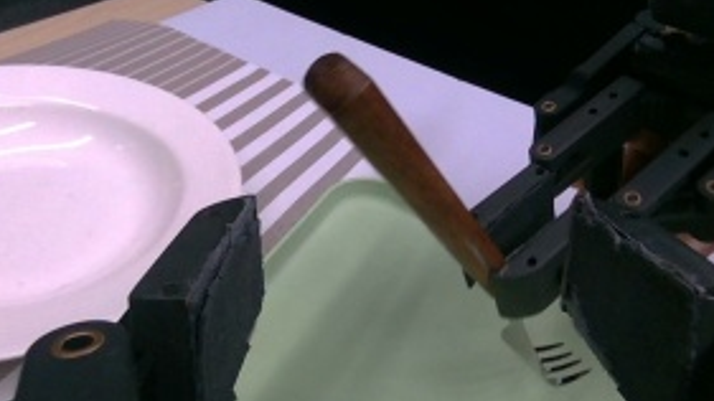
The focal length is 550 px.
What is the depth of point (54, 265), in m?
0.261
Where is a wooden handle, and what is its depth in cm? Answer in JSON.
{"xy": [341, 87], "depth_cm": 12.2}
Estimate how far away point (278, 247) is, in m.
0.288
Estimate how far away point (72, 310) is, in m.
0.219
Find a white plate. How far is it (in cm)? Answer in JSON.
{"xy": [24, 176], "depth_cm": 30.0}
